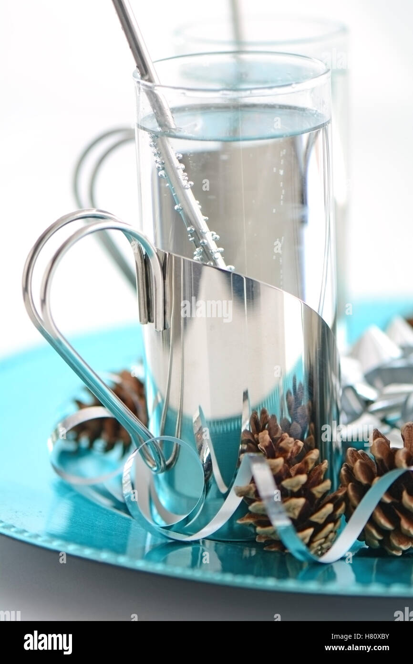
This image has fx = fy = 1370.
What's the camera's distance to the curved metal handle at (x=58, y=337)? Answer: 40.3 cm.
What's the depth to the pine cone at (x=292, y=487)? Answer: 41.5 cm.
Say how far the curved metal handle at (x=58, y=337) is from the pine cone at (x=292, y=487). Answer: 8.4 cm.
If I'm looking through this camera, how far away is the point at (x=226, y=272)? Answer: 41.4 cm.
